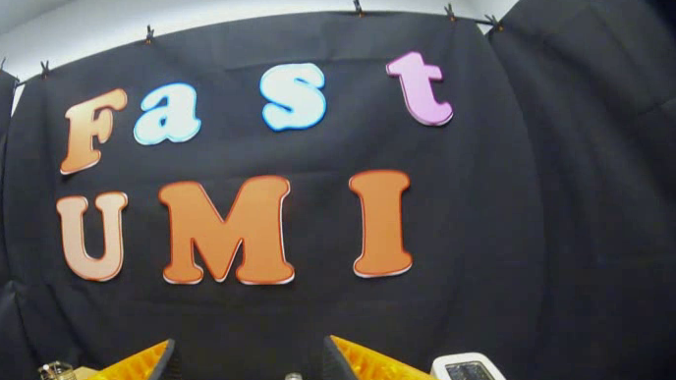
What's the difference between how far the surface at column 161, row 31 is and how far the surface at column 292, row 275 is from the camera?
roughly 0.164 m

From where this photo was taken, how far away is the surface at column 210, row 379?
roughly 0.709 m

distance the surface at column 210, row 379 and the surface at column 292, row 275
roughly 0.448 m

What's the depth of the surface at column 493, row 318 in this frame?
roughly 0.798 m

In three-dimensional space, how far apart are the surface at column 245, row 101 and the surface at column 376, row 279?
roughly 0.646 m

